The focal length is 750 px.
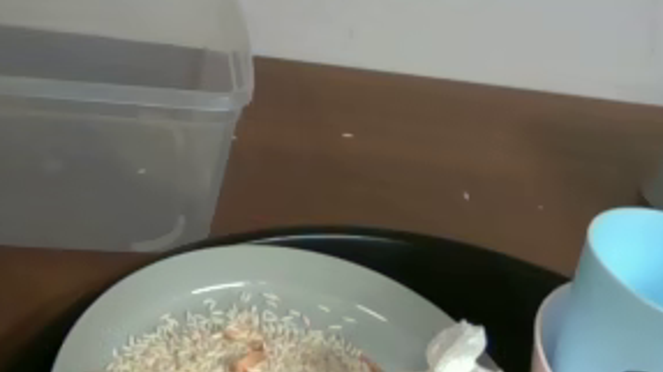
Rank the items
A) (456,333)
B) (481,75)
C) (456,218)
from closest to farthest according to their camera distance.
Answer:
(456,333) → (456,218) → (481,75)

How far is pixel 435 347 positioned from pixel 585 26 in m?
0.450

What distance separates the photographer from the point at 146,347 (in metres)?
0.313

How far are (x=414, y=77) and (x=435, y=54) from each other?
0.026 m

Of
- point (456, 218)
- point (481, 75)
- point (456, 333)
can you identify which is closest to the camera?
point (456, 333)

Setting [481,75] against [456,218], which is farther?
[481,75]

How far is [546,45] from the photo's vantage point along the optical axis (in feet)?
2.193

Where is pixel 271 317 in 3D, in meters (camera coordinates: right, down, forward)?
(-0.028, 0.060, 0.347)

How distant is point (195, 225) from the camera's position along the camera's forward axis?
1.260 ft

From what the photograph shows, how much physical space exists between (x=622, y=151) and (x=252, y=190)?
326mm

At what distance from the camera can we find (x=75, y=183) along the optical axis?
34.5 centimetres

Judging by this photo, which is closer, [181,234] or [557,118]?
[181,234]

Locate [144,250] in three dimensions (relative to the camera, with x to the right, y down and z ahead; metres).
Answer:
(-0.097, 0.033, 0.382)

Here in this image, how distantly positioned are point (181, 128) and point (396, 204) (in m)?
0.186

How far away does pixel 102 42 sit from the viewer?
18.85 inches

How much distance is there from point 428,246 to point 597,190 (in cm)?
20.7

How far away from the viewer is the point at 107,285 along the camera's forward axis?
0.323m

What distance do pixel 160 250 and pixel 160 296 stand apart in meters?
0.056

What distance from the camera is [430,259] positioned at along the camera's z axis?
40.5cm

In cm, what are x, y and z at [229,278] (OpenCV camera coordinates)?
(-4.9, 4.4, 35.6)

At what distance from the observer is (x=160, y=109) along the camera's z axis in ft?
1.056

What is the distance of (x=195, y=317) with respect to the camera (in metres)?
0.335
